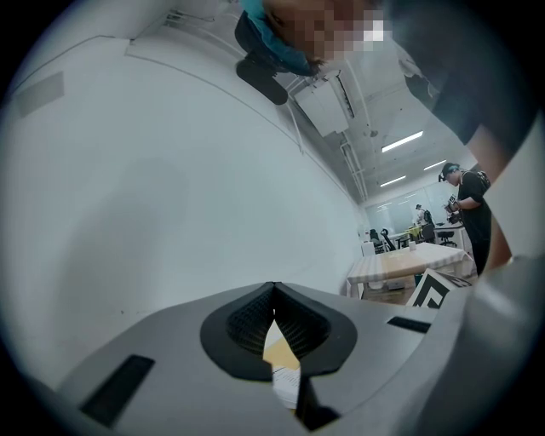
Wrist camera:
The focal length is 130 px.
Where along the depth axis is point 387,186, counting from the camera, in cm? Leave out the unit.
505.8

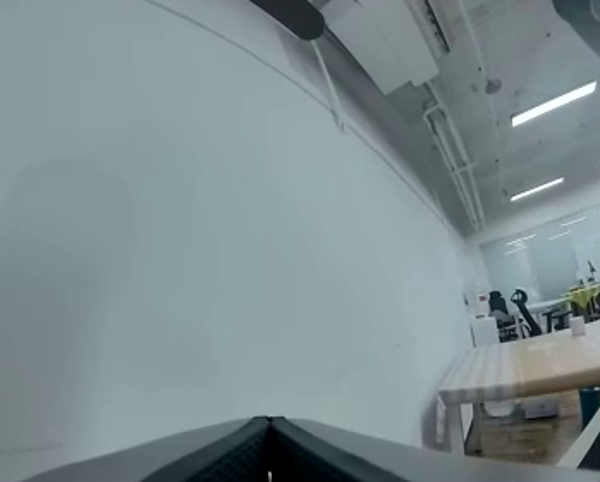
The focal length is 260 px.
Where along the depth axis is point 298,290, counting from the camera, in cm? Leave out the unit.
60.7

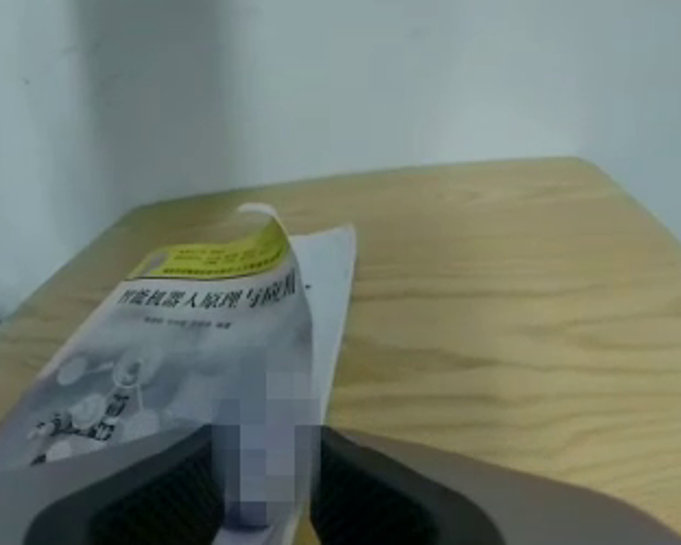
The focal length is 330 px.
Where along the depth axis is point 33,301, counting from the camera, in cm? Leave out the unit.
26.5

